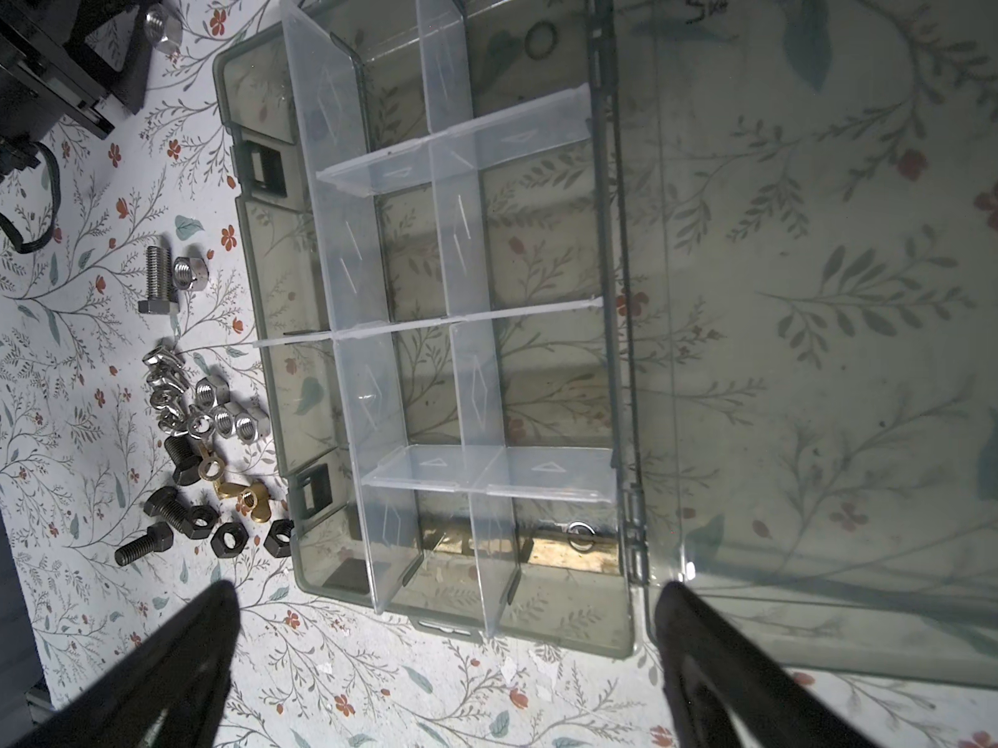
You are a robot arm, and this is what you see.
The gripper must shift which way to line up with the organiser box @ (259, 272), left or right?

That's left.

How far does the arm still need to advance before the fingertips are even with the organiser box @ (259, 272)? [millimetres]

Estimated 187 mm.

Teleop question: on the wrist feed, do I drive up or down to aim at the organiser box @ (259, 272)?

Move the hand up.

